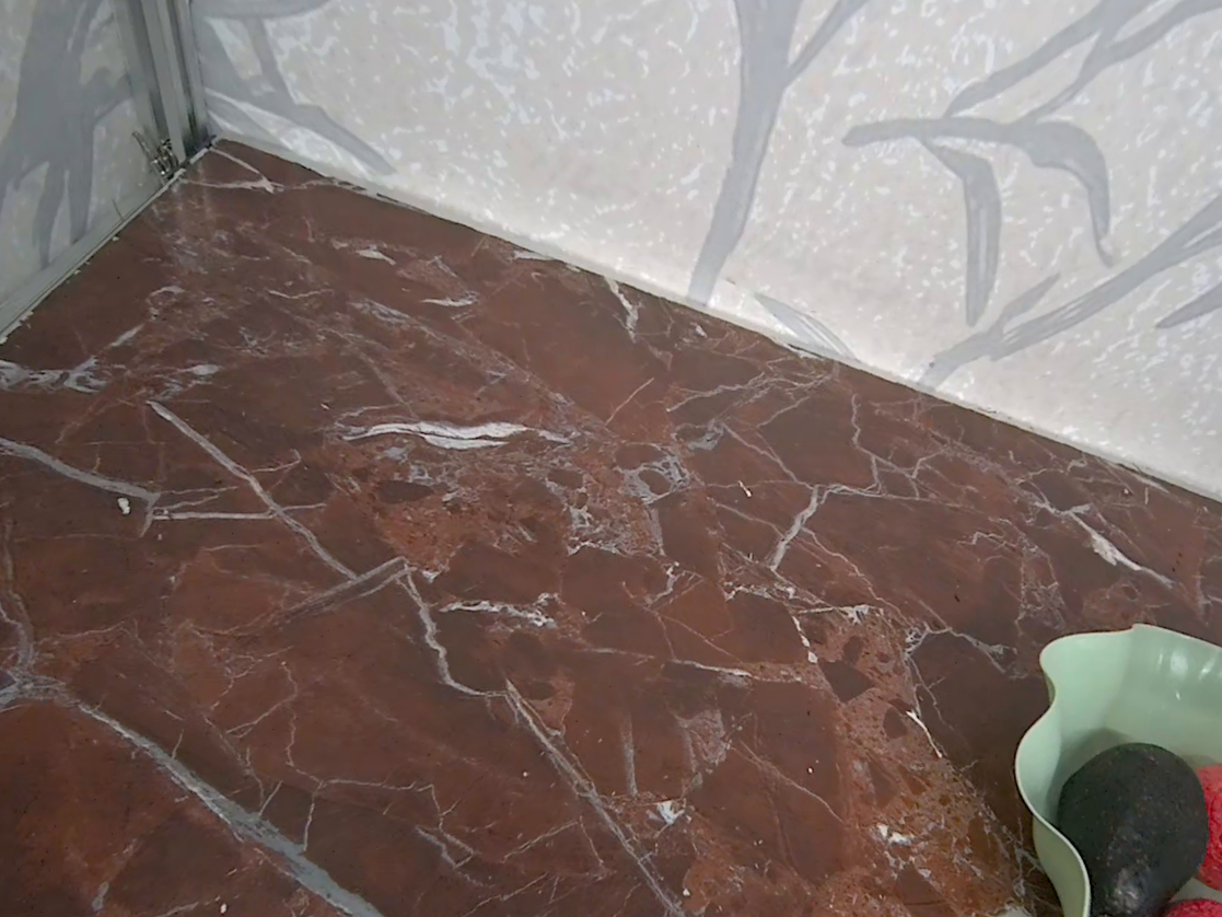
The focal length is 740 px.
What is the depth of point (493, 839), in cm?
30.4
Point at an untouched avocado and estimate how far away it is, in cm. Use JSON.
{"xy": [1129, 819], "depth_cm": 33.8}
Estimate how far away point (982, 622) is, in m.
0.455
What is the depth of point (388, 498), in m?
0.382
